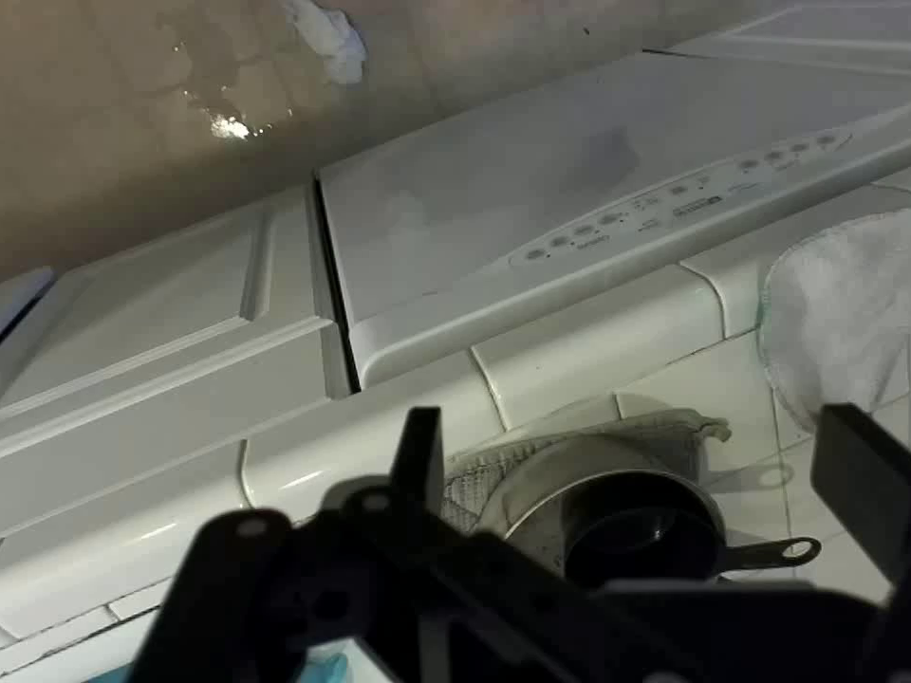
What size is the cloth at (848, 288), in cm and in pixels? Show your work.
Actual span ≈ 14.2 cm
Edges: (783, 409), (891, 211)
Span in the image = √((891 − 783)² + (409 − 211)²) = 226 px
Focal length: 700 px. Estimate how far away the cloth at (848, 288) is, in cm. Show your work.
Distance from the camera = focal length × actual span ÷ span in the image = 700 × 14.2 ÷ 226 = 44.0 cm
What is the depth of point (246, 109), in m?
1.182
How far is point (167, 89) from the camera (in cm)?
114.2
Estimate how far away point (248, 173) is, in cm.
122.8
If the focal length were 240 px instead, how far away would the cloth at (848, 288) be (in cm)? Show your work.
Distance from the camera = focal length × actual span ÷ span in the image = 240 × 14.2 ÷ 226 = 15.1 cm
